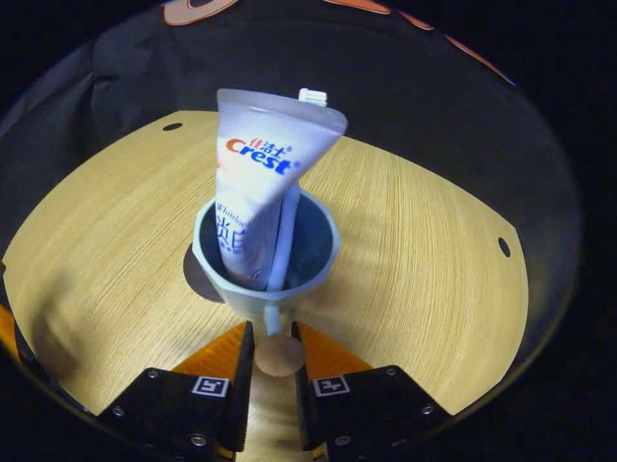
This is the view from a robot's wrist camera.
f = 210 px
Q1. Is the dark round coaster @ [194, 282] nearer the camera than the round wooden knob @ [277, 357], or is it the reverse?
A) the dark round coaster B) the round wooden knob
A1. B

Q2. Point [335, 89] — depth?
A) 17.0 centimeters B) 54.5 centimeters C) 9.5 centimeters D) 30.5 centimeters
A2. D

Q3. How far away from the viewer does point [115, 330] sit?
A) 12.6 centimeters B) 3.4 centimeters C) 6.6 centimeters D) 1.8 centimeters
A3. A

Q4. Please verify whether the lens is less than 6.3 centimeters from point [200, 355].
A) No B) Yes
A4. A

